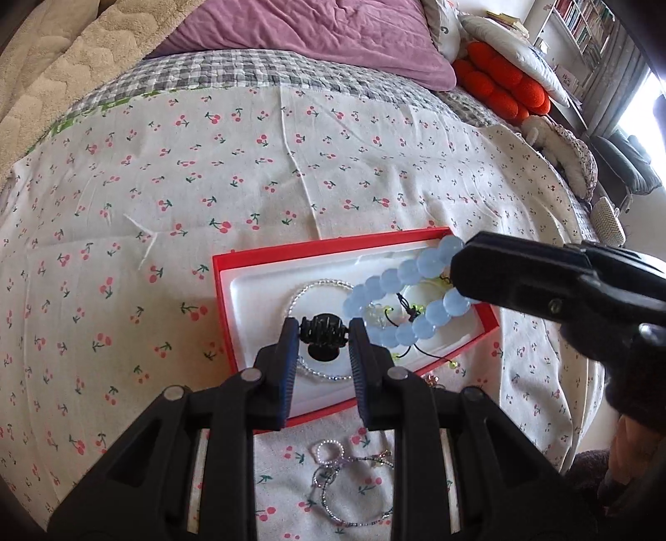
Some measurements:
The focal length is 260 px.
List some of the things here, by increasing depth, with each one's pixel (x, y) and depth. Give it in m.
- silver beaded bracelet: [327, 471], 0.129 m
- red and white box: [255, 288], 0.143 m
- orange cushion: [503, 104], 0.580 m
- orange cushion: [480, 86], 0.586 m
- orange cushion: [461, 67], 0.606 m

